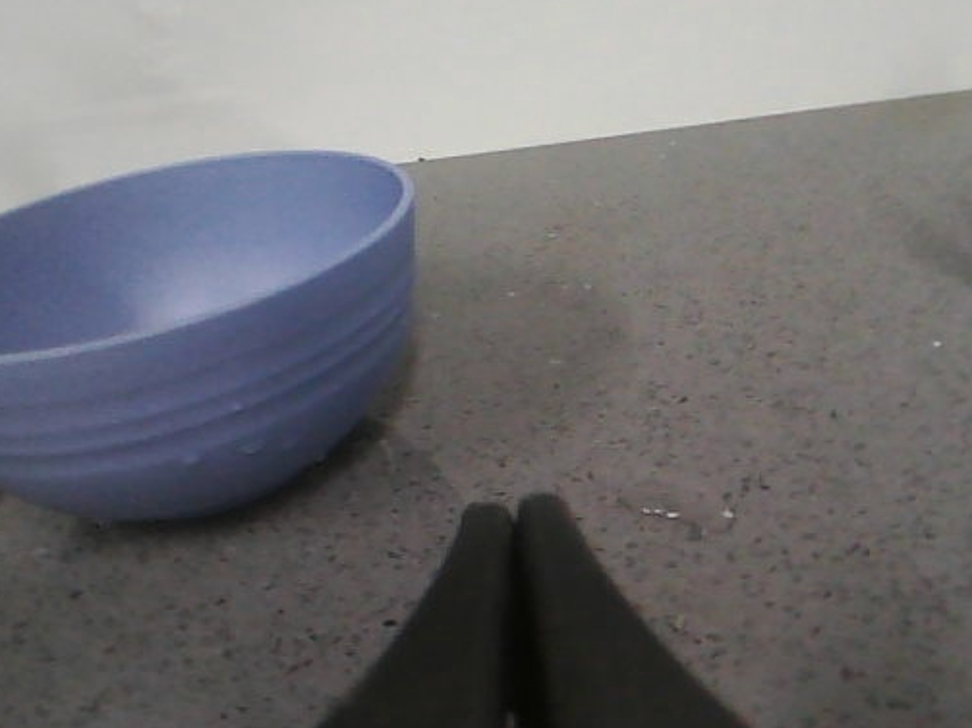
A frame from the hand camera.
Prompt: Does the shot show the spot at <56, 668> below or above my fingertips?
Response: below

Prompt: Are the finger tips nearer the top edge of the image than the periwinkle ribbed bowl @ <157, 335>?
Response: no

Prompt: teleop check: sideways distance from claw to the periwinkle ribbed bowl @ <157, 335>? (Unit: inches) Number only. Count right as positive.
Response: -3.0

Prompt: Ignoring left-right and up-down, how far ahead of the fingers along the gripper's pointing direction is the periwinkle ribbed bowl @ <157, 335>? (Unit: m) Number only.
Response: 0.087

